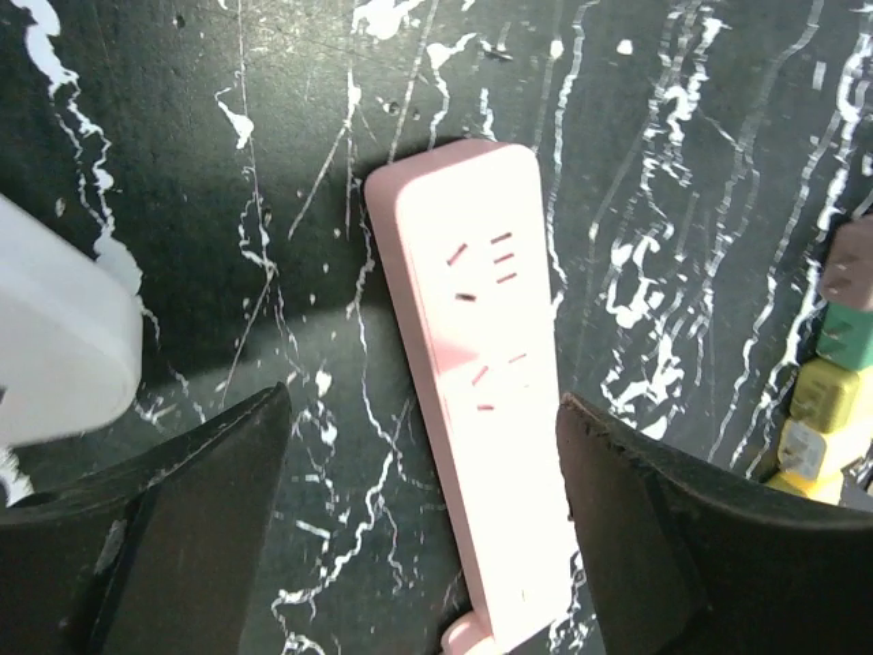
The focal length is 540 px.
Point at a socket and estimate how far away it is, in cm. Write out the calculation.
Pixel: (847, 276)
Edges: (846, 224), (846, 306)
Apparent size = 306 - 224 = 82 px
Real size ≈ 4.1 cm
Depth = focal length × real size / apparent size = 540 × 4.1 / 82 = 27.0 cm
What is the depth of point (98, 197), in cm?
12.9
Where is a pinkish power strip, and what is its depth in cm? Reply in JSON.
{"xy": [456, 210], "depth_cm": 13.9}
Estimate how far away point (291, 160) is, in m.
0.14
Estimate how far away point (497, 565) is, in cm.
21.6
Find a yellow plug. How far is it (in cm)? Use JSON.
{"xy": [810, 453], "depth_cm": 32.0}
